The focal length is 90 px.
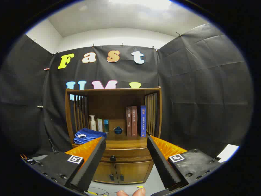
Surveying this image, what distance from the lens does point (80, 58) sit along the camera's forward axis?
46.10 inches

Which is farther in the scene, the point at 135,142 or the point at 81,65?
the point at 81,65

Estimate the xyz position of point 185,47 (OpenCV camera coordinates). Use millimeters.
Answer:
(705, -747, 781)

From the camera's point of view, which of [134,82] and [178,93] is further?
[134,82]

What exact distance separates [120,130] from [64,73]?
127.8 centimetres

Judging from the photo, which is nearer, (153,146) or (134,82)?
(153,146)

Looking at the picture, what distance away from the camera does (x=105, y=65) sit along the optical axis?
1241 mm

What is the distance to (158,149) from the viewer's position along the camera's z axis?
94 millimetres

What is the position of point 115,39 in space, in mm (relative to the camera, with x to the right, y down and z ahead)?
(-270, -1336, 1373)

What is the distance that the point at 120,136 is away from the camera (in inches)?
24.65

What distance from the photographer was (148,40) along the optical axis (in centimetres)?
147.0

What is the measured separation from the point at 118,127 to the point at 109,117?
15.7cm

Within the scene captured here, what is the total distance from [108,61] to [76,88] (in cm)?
66.8

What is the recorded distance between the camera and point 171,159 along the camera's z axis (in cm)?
6.1

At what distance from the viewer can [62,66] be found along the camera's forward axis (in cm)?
106.4

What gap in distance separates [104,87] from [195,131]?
1285 millimetres

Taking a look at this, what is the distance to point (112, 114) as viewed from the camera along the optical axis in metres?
0.786
